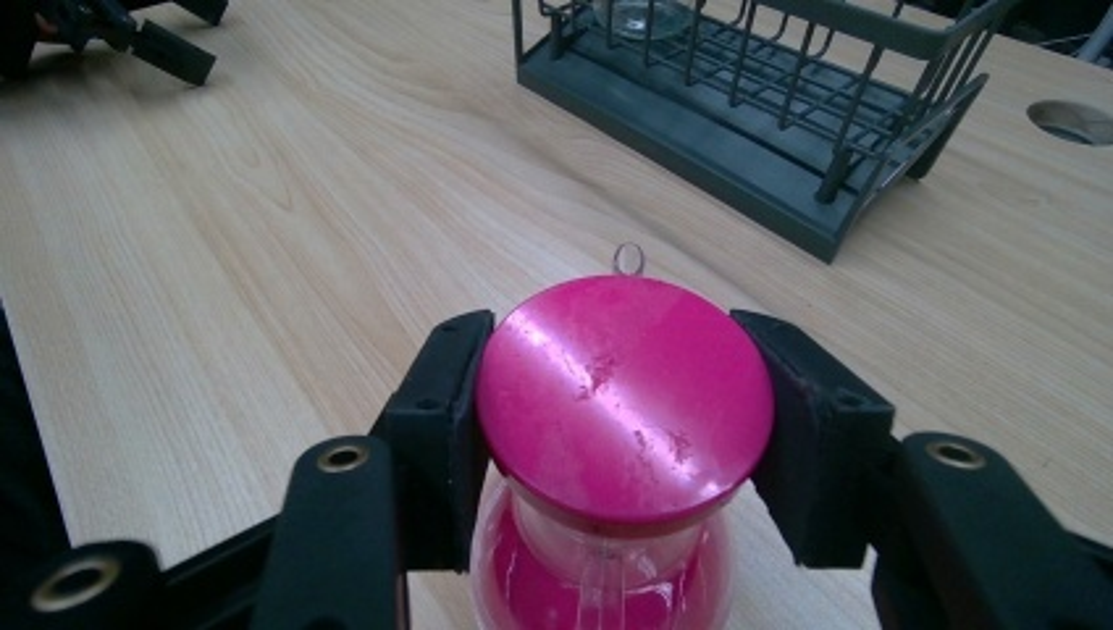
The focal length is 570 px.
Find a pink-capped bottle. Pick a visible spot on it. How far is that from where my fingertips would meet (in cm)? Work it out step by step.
Where the fingertips would meet: at (600, 348), depth ≈ 11.2 cm
Pink-capped bottle: at (623, 395), depth ≈ 7.6 cm
Forward = object depth − fingertip depth = 7.6 − 11.2 = -3.6 cm
Right of the fingertips ≈ 0.0 cm
Down from the fingertips ≈ 0.4 cm
Straight-line distance = √(forward² + right² + down²) = √((-3.6)² + 0.0² + 0.4²) = 3.6 cm
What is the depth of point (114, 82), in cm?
38.1
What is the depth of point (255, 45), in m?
0.414
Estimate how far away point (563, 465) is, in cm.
7.0
